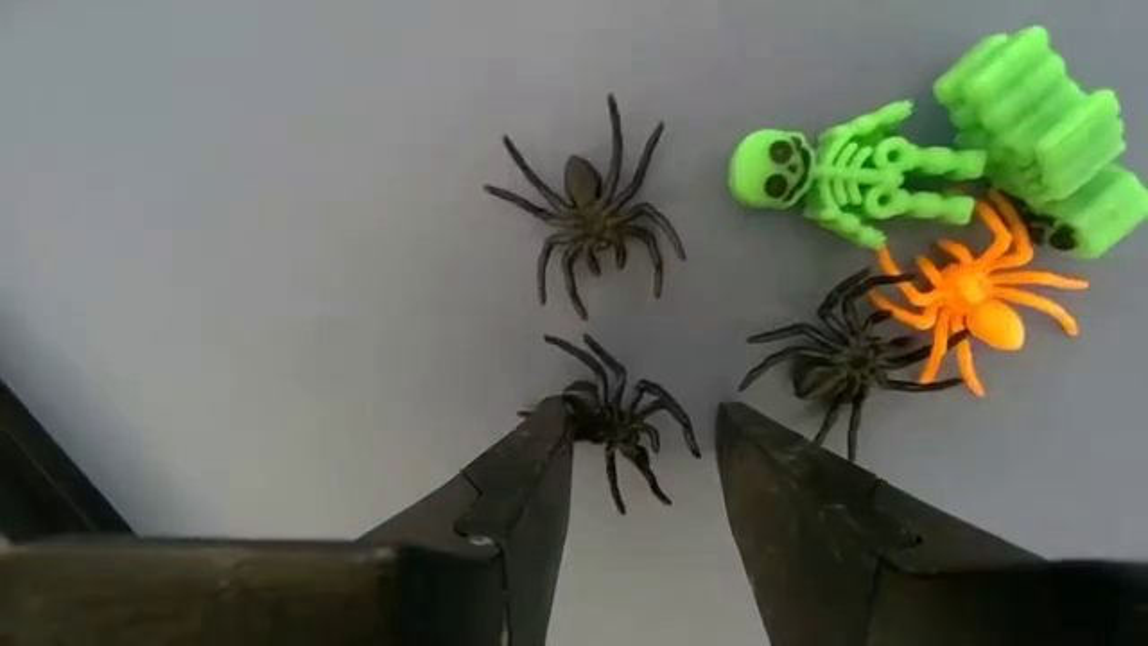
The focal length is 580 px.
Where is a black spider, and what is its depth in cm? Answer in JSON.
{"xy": [612, 424], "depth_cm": 10.7}
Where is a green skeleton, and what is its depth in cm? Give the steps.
Pixel: (847, 176)
Edge pixels: (745, 204), (983, 154)
Apparent size = √((983 - 745)² + (204 - 154)²) = 243 px
True size ≈ 3.3 cm
Depth = focal length × true size / apparent size = 580 × 3.3 / 243 = 7.9 cm
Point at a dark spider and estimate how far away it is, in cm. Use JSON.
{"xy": [596, 216], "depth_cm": 9.7}
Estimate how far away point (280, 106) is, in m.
0.102
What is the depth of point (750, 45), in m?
0.089
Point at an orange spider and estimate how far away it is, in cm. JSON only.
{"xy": [974, 289], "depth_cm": 9.0}
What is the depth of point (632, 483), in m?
0.111
